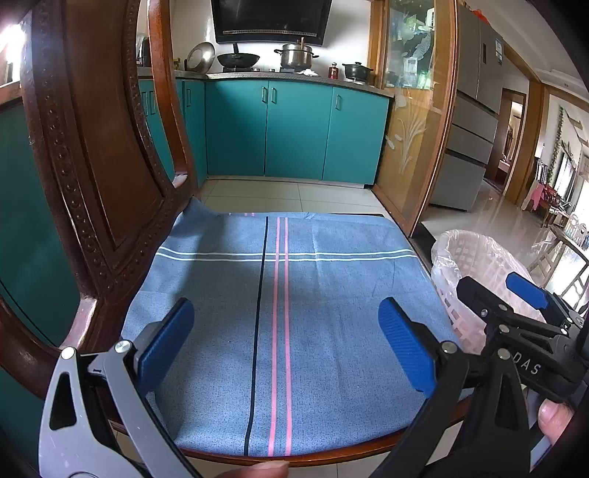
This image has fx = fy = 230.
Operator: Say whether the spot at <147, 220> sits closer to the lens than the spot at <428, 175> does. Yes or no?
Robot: Yes
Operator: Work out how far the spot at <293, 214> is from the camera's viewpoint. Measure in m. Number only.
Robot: 0.432
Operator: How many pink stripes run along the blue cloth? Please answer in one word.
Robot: Two
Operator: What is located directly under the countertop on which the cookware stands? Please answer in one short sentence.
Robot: Teal cabinets are located directly under the countertop.
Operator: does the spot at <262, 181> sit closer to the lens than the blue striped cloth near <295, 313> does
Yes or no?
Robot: No
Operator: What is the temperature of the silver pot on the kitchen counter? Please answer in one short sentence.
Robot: The temperature of the silver pot cannot be determined from the photo.
